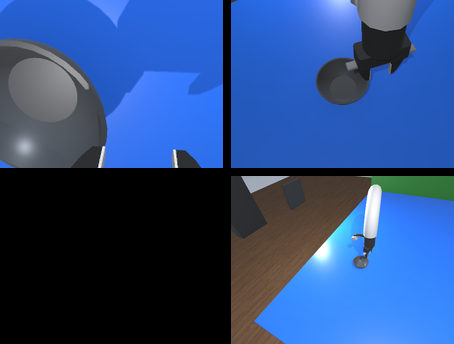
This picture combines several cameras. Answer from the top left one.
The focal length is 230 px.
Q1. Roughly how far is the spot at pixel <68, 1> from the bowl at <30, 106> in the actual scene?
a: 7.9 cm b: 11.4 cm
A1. a

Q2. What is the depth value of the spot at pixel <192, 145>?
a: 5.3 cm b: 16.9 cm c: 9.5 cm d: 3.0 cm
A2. b

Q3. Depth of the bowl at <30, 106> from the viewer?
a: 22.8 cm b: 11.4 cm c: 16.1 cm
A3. c

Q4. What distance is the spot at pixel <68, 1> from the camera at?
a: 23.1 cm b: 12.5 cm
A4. b

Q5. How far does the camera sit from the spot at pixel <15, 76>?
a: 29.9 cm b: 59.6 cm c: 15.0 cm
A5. c

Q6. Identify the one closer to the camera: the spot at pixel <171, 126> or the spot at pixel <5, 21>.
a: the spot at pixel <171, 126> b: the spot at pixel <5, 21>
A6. b

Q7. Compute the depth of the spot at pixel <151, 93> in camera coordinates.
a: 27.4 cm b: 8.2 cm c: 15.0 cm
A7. c

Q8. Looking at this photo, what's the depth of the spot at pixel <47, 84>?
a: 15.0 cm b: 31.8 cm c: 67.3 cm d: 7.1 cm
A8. a

